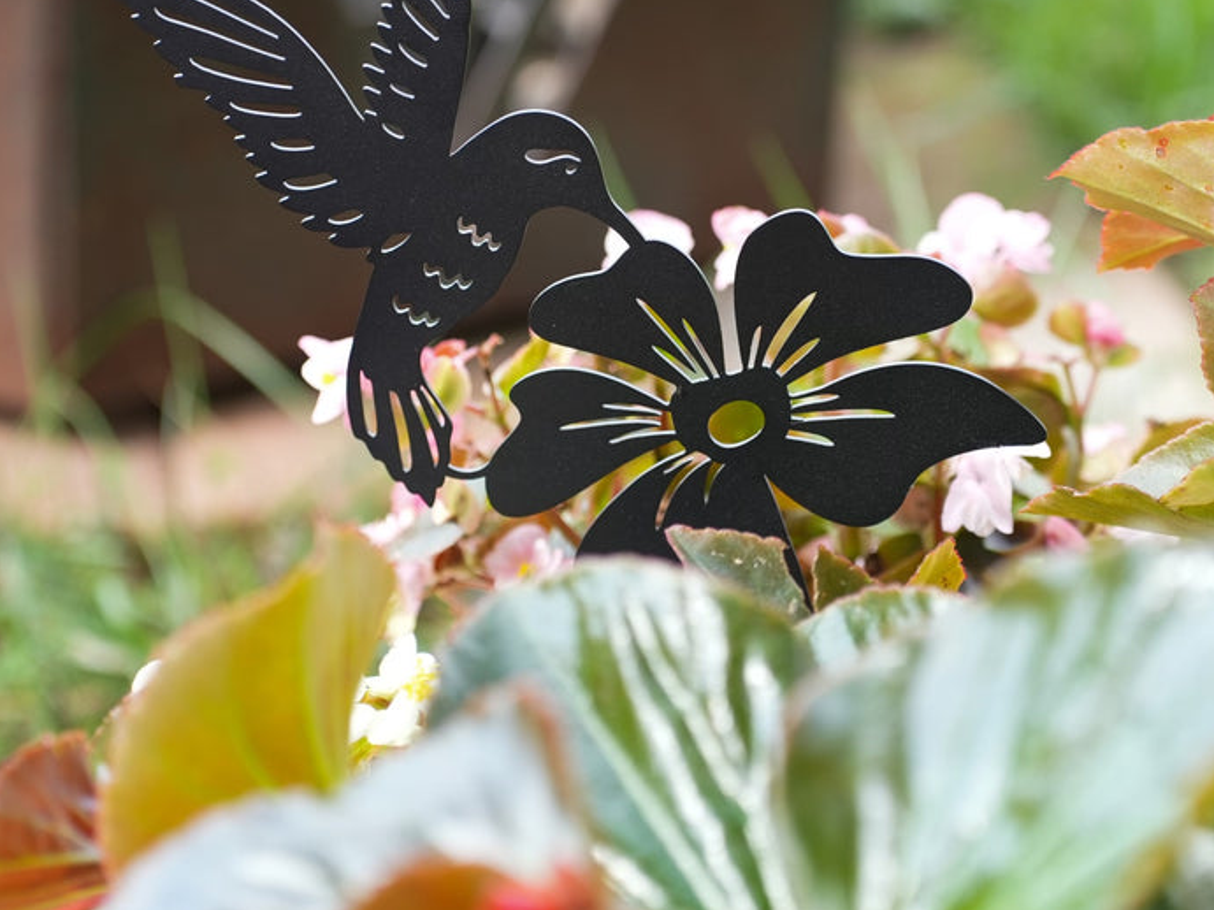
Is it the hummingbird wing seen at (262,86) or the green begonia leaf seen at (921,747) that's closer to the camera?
green begonia leaf

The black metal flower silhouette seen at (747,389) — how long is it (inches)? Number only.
4.2

